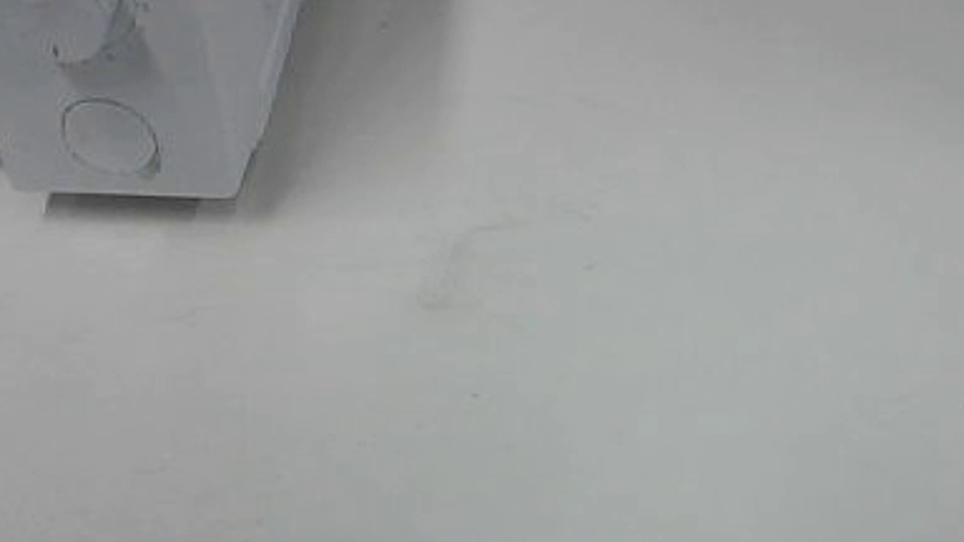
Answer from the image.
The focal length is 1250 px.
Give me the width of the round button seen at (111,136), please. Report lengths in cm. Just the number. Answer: 3.5
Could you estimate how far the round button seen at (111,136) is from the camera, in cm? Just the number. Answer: 49.1
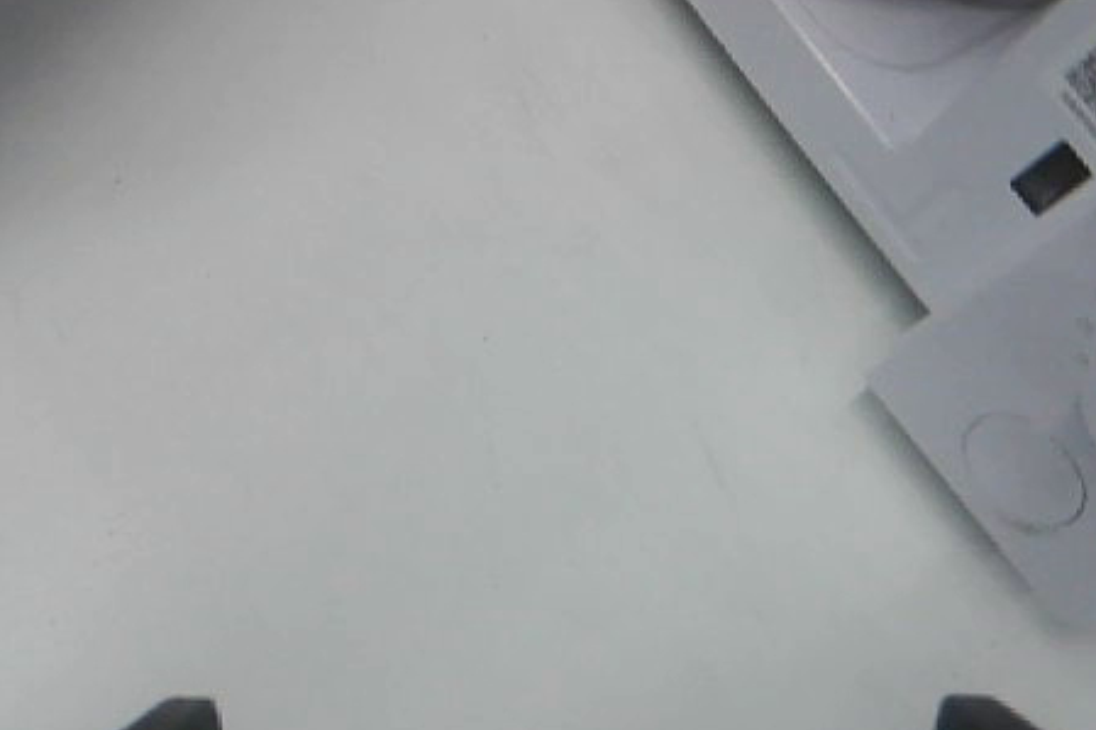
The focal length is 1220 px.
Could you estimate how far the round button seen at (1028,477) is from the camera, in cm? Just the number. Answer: 32.2
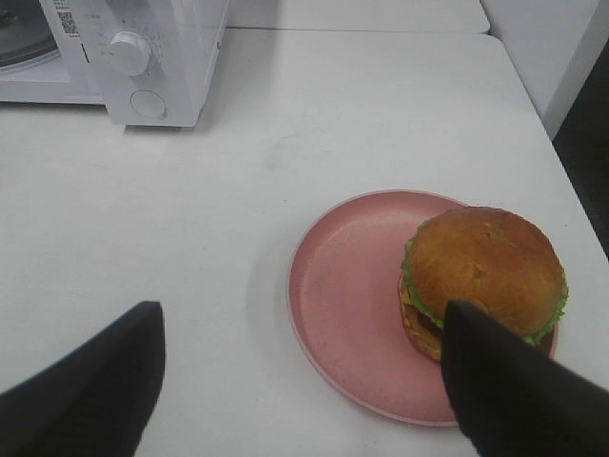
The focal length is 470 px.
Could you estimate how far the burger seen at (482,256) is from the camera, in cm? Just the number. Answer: 29.1
